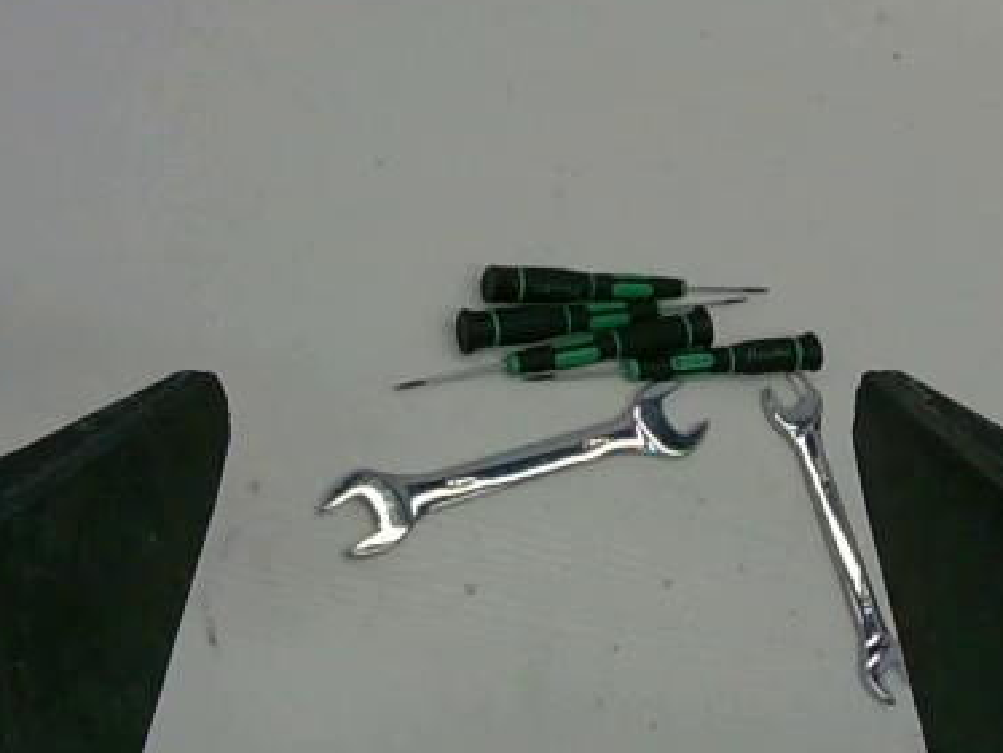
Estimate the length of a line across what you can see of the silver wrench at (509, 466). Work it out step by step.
Actual size ≈ 13.5 cm
Opposite edges: (371, 510), (667, 416)
Size in the image = √((667 − 371)² + (510 − 416)²) = 311 px
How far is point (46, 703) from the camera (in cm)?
10.1
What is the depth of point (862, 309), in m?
0.53
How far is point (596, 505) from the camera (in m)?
0.44
